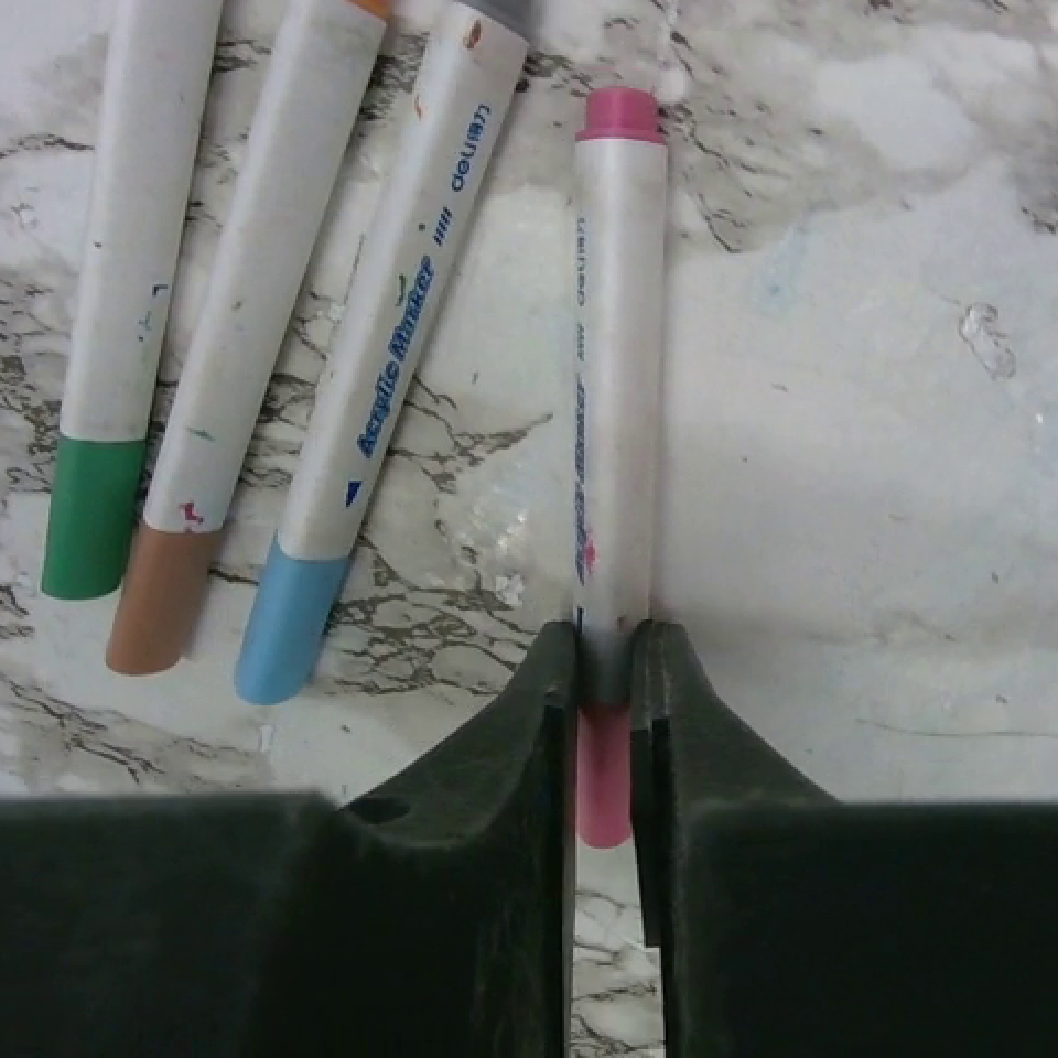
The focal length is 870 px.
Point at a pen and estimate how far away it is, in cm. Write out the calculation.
Location: (477, 49)
Edge pixels: (338, 333), (417, 360)
Size in pixels = √((417 - 338)² + (360 - 333)²) = 83 px
True size ≈ 1.2 cm
Distance = focal length · true size / size in pixels = 870 · 1.2 / 83 = 12.6 cm
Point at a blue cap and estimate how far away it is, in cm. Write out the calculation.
Location: (300, 589)
Edge pixels: (249, 615), (323, 637)
Size in pixels = √((323 - 249)² + (637 - 615)²) = 77 px
True size ≈ 1.3 cm
Distance = focal length · true size / size in pixels = 870 · 1.3 / 77 = 14.7 cm
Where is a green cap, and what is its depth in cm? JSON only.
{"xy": [100, 472], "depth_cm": 14.2}
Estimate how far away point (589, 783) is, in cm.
14.9
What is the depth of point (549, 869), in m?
0.097
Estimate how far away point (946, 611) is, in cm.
14.6
